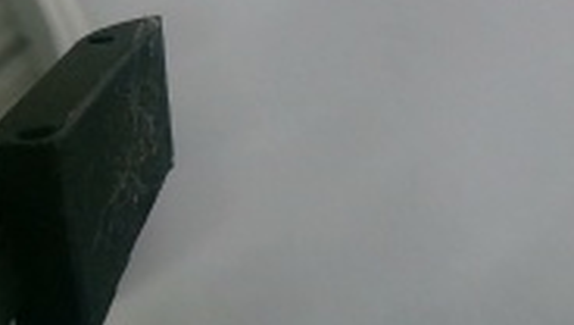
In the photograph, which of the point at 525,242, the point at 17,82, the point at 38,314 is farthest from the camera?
the point at 525,242

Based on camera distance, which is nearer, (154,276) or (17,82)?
(17,82)

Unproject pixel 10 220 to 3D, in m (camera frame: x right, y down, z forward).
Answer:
(-0.030, 0.006, 0.079)

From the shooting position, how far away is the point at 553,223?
7.94 inches

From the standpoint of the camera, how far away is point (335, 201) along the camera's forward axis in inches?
8.06

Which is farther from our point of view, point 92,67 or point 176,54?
point 176,54

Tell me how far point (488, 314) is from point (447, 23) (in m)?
0.090

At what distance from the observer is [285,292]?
20.0 cm

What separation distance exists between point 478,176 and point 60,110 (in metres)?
0.150

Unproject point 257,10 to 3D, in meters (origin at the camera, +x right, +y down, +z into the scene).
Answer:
(-0.009, -0.049, 0.216)

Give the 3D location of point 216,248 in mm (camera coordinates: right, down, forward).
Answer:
(-20, 24, 203)

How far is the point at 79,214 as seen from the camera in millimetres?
81

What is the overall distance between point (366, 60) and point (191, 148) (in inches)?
2.38

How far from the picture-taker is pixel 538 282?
199 mm

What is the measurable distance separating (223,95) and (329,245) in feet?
0.183

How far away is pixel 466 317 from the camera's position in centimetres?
19.7

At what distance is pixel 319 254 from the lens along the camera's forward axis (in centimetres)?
20.2

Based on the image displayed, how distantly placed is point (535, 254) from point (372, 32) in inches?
3.31

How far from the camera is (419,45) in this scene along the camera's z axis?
213 millimetres

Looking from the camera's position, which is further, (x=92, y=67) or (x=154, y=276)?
(x=154, y=276)

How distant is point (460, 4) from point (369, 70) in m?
0.038

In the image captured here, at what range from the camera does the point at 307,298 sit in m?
0.200

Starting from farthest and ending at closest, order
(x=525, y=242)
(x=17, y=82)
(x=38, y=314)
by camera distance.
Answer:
(x=525, y=242), (x=17, y=82), (x=38, y=314)
